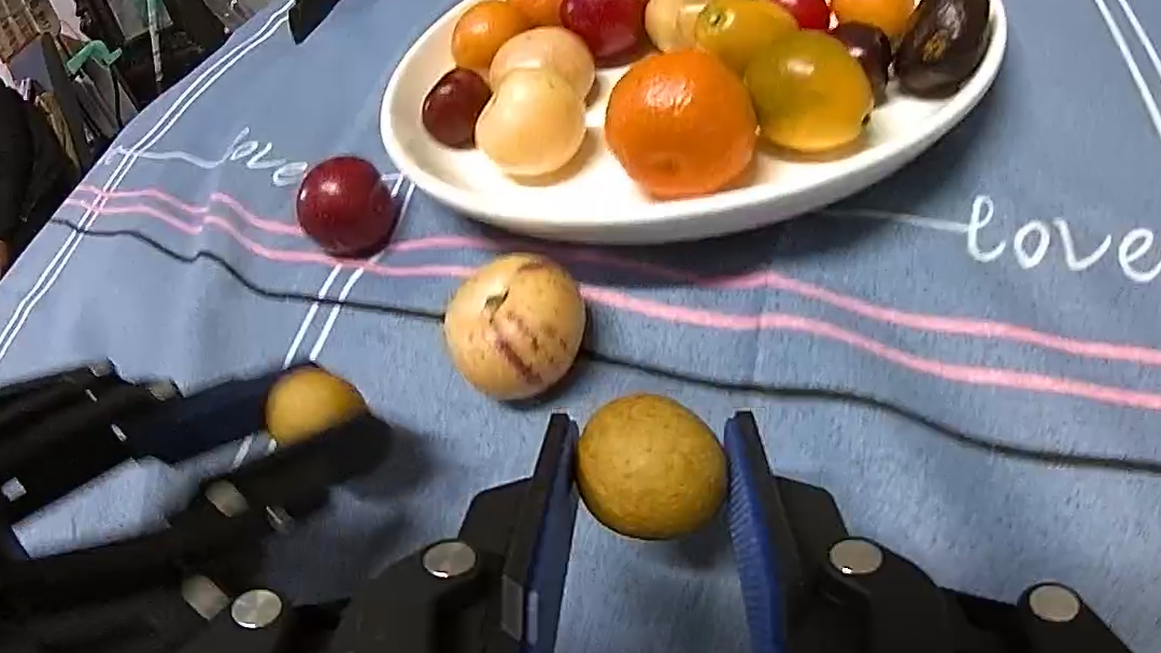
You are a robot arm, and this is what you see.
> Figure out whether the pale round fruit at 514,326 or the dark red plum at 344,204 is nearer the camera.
the pale round fruit
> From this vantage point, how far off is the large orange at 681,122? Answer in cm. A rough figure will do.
about 18cm
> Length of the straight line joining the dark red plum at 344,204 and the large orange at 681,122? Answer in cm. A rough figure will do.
about 13cm
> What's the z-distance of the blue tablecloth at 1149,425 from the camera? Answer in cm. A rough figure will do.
about 13cm
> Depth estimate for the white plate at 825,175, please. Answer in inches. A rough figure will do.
about 6in
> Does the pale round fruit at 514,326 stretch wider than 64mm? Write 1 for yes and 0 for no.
0
